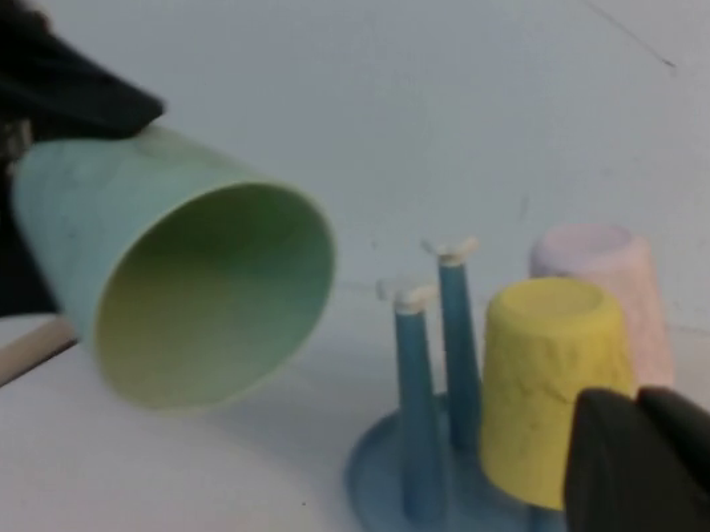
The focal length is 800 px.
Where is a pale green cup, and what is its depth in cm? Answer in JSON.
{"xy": [188, 265], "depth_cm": 25.6}
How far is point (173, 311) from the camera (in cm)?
24.7
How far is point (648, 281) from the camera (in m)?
0.42
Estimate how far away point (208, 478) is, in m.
0.53
